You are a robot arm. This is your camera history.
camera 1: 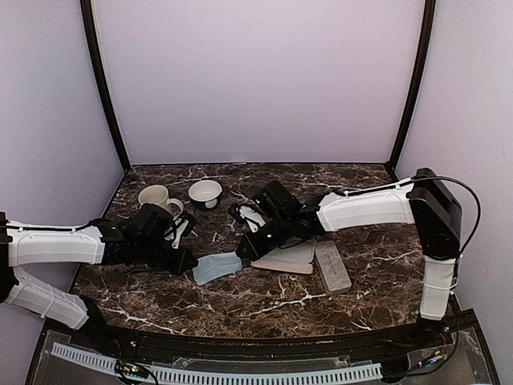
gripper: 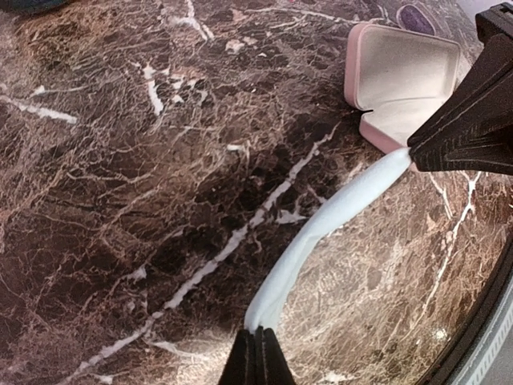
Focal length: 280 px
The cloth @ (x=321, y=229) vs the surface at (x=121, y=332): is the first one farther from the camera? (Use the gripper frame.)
no
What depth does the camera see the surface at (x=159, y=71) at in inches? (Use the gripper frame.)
about 6.5 inches
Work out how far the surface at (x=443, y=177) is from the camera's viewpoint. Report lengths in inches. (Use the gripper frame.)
about 9.0 inches
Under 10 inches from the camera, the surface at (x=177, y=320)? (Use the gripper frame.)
yes
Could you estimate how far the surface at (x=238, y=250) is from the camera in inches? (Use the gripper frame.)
about 6.3 inches
